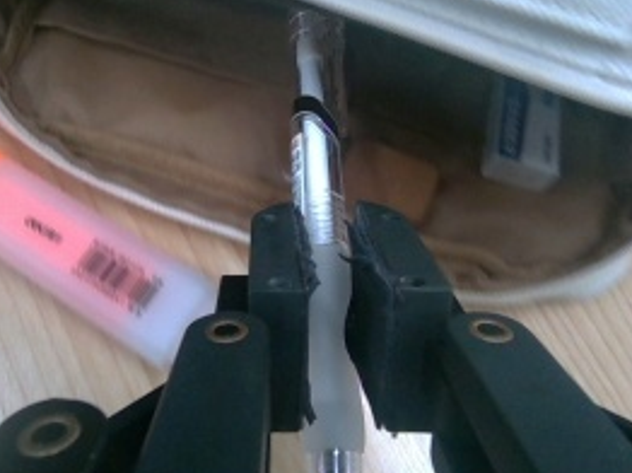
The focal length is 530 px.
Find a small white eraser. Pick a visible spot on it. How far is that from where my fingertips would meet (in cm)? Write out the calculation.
Where the fingertips would meet: pixel (320, 247), depth ≈ 11.2 cm
Small white eraser: pixel (522, 126), depth ≈ 15.1 cm
Forward = object depth - fingertip depth = 15.1 - 11.2 = 3.9 cm
Right of the fingertips ≈ 6.1 cm
Down from the fingertips ≈ -3.2 cm
Total distance = sqrt(forward^2 + right^2 + down^2) = sqrt(3.9^2 + 6.1^2 + (-3.2)^2) = 7.9 cm
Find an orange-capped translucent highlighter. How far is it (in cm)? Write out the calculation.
Location: (138, 295)
Opposite edges: (11, 264), (58, 191)
Size in pixels = sqrt((58 - 11)^2 + (264 - 191)^2) = 87 px
Actual size ≈ 2.3 cm
Distance = focal length * actual size / size in pixels = 530 * 2.3 / 87 = 14.0 cm
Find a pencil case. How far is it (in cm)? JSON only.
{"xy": [131, 63], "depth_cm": 17.2}
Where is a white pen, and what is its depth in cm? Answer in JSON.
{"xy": [334, 435], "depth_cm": 8.6}
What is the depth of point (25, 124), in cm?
15.7
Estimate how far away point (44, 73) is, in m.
0.172
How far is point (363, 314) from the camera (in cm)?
8.4
